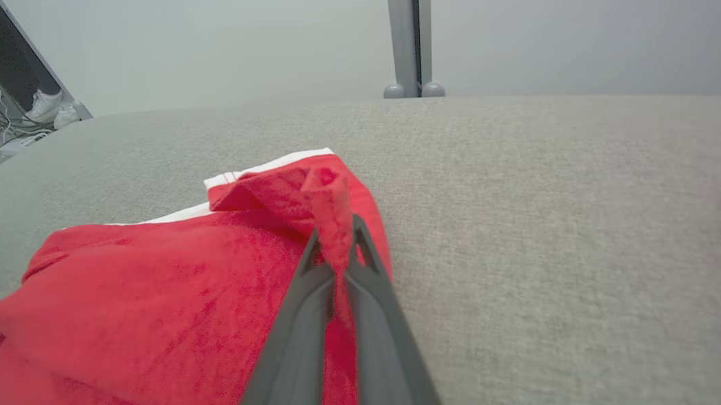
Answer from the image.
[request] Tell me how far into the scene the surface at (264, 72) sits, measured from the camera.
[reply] 68.6 centimeters.
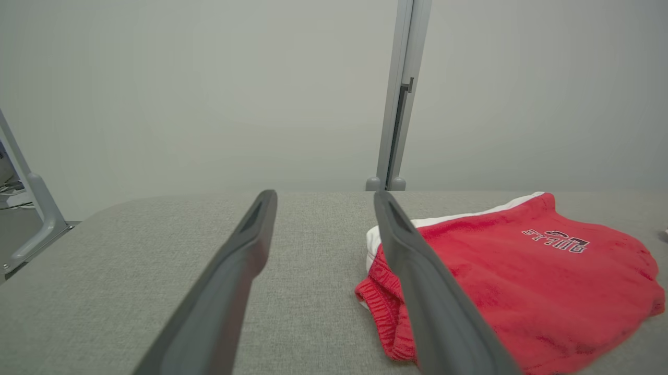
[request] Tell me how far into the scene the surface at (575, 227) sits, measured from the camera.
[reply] 29.1 centimeters.
